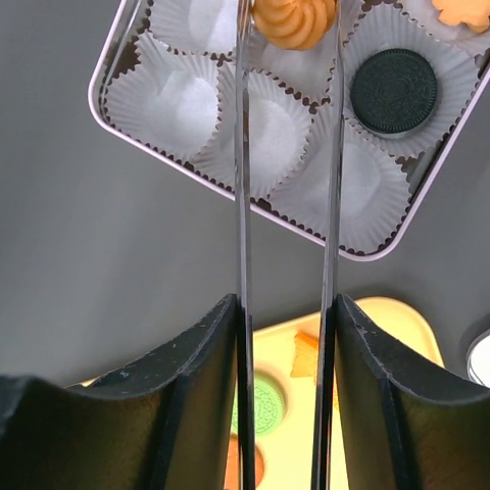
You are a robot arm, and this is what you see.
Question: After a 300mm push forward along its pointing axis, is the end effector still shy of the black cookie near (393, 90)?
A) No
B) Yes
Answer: A) No

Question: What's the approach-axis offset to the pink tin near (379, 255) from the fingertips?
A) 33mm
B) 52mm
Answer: B) 52mm

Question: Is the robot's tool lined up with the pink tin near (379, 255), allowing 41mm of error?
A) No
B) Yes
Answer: A) No

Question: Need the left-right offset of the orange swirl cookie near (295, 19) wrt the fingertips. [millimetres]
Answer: right 3mm

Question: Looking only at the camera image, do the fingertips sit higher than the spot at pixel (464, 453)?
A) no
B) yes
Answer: B) yes

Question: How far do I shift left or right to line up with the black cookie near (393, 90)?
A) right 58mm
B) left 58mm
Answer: A) right 58mm

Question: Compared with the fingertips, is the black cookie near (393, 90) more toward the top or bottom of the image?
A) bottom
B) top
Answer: B) top

